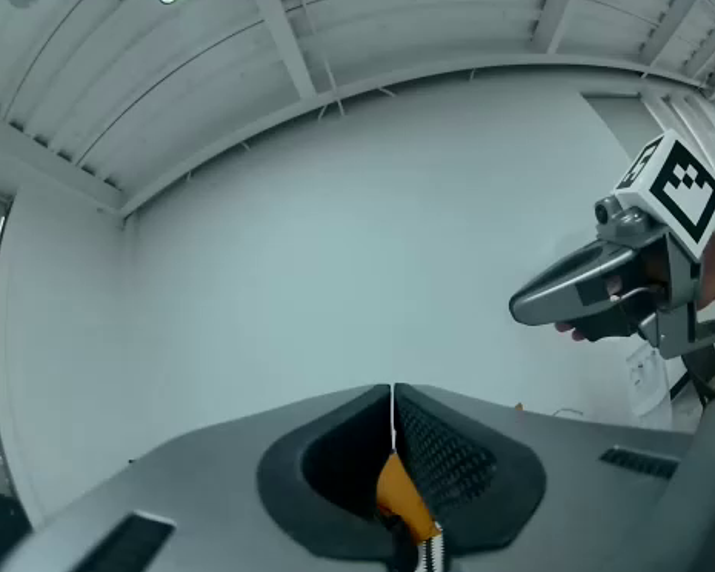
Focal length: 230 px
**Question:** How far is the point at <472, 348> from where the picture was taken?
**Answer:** 1.15 meters

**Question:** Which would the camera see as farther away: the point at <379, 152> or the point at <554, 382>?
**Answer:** The point at <379, 152>

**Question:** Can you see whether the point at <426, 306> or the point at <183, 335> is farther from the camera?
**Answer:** The point at <183, 335>

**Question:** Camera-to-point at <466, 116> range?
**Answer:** 1.43 meters

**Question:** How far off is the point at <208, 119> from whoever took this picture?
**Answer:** 1.53 meters

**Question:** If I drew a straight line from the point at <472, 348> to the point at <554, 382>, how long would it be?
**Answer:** 0.54 meters

